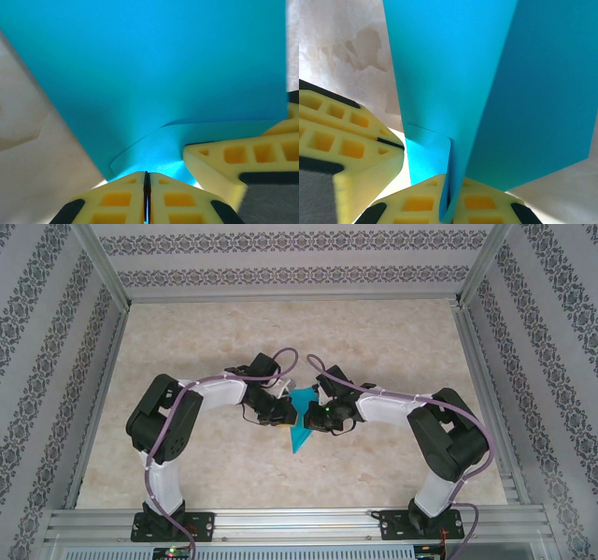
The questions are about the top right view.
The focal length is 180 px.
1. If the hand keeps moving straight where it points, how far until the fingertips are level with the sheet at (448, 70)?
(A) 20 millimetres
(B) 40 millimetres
(A) 20 millimetres
